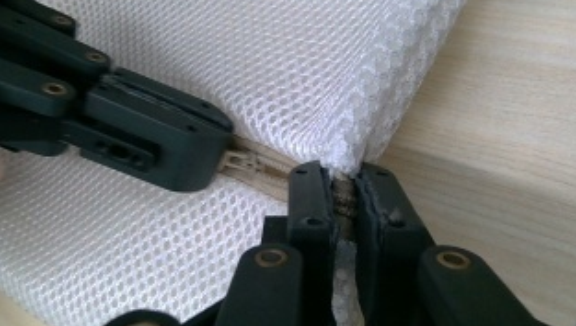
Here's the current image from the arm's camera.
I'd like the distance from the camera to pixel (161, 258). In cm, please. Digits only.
12.9
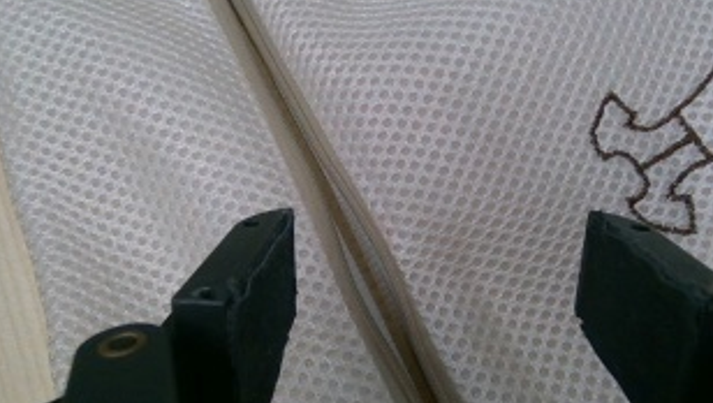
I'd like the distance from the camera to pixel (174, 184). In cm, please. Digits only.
15.1
